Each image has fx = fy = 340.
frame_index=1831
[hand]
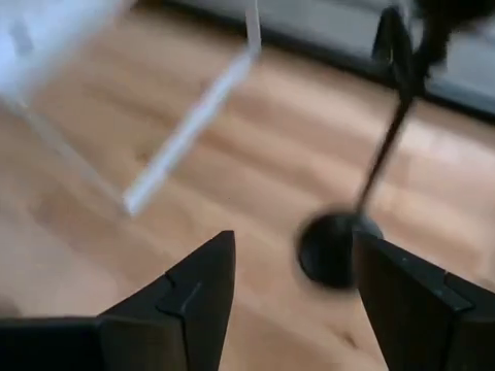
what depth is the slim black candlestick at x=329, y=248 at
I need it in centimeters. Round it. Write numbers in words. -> twenty-six centimetres
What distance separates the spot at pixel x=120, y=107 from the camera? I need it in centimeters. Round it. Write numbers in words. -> thirty-five centimetres
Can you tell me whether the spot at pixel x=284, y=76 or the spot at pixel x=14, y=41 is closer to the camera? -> the spot at pixel x=14, y=41
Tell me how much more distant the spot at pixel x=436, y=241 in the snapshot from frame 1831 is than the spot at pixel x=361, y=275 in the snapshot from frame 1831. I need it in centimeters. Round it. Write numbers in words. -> sixteen centimetres
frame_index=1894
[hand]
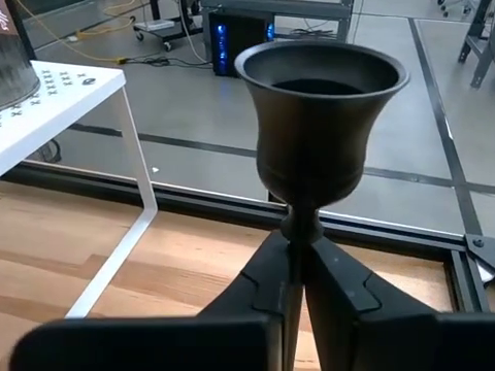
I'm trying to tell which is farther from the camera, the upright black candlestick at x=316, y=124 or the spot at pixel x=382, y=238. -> the spot at pixel x=382, y=238
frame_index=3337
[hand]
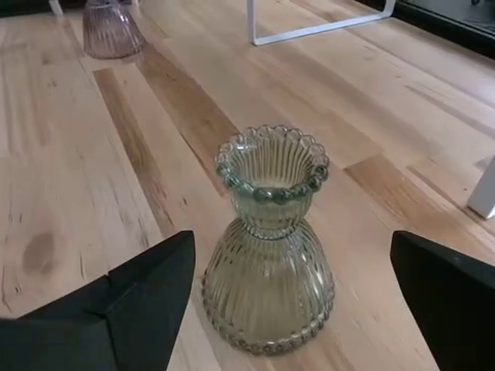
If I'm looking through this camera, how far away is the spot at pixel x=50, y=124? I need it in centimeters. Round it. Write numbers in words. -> thirty centimetres
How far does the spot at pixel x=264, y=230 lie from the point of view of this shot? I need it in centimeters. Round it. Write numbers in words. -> twelve centimetres
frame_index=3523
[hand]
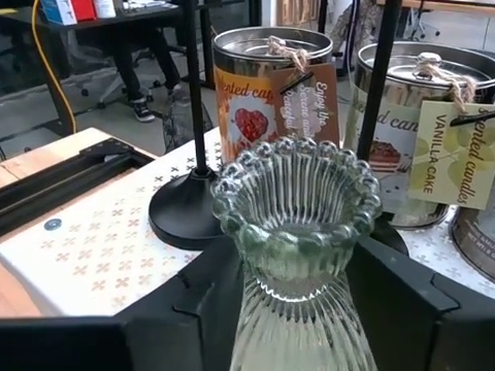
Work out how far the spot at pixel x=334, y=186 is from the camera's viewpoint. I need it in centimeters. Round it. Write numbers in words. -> ten centimetres
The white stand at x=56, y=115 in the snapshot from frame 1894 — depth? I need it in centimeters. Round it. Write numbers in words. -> twenty-two centimetres
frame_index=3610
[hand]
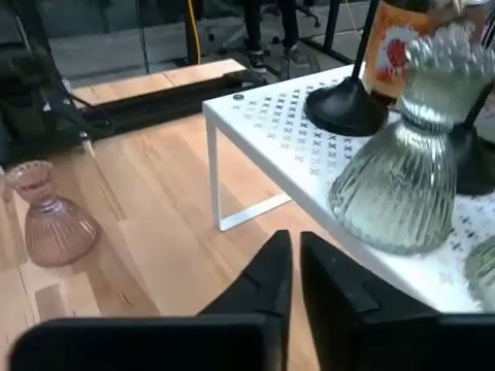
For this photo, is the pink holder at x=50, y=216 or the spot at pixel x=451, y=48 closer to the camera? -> the spot at pixel x=451, y=48
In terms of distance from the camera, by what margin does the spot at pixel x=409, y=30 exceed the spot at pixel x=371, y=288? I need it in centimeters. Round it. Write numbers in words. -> eighteen centimetres
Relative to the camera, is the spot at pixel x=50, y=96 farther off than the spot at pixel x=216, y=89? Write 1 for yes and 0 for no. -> 0
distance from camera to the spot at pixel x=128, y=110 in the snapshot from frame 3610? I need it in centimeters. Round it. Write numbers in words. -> fifty-four centimetres
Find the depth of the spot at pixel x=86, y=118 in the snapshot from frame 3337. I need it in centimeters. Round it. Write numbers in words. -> thirty centimetres
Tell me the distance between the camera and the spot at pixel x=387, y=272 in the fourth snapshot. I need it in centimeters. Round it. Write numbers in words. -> seven centimetres
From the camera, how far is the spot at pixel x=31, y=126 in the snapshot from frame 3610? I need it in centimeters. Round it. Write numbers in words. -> forty-six centimetres
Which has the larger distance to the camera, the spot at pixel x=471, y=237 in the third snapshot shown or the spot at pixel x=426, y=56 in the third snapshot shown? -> the spot at pixel x=426, y=56 in the third snapshot shown
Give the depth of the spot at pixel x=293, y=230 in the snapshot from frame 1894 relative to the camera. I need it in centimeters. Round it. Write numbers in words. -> nine centimetres
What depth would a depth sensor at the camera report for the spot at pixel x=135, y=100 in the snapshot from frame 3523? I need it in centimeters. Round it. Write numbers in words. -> two hundred eighty-eight centimetres
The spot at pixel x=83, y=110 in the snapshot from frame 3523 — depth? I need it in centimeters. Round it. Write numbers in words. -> two hundred eighty-five centimetres
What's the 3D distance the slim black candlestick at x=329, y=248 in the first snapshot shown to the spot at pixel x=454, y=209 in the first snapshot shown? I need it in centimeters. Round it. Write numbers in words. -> eleven centimetres
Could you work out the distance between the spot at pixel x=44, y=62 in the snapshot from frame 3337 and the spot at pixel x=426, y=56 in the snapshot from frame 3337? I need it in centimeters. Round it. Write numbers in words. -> forty-four centimetres
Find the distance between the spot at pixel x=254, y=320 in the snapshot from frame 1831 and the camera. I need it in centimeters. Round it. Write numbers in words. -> twenty-four centimetres
